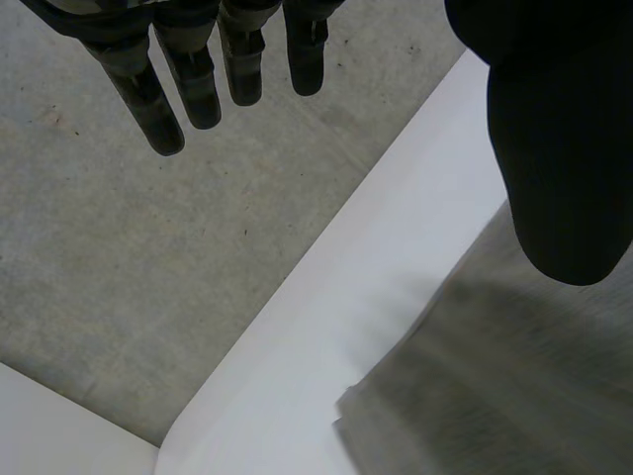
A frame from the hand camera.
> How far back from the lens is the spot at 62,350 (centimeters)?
57.5
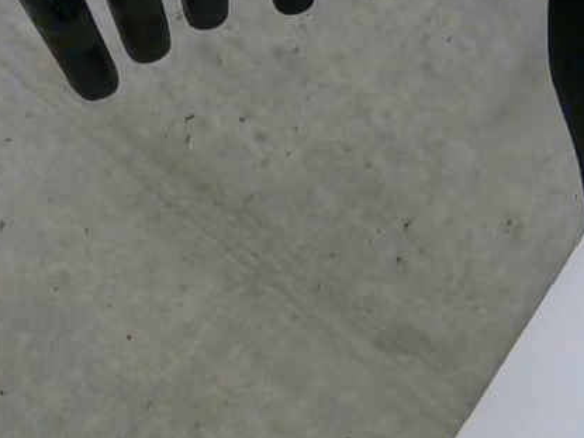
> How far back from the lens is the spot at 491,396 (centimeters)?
54.3
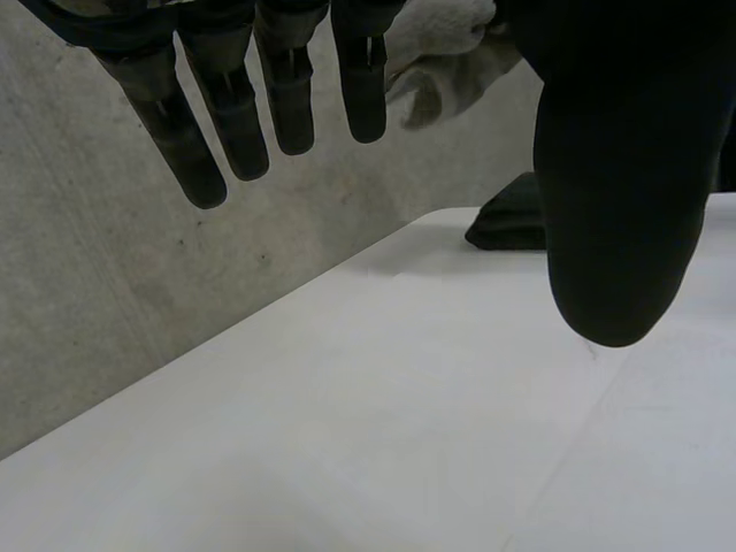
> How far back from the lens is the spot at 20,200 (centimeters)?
52.7
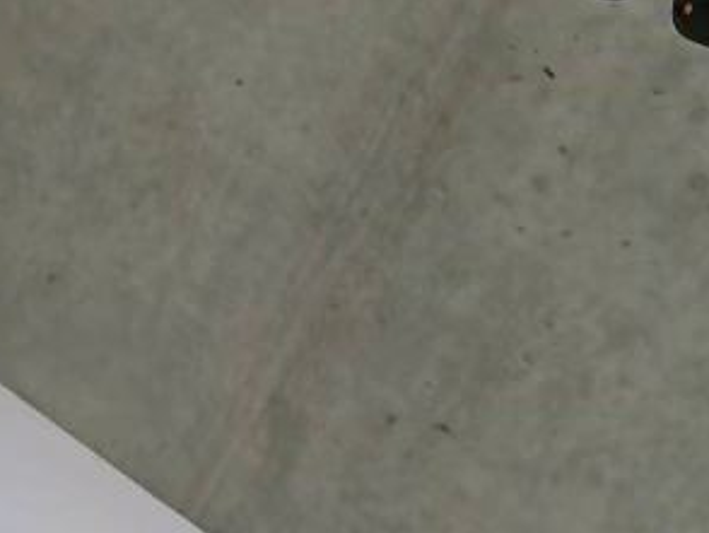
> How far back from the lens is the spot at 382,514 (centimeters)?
69.5
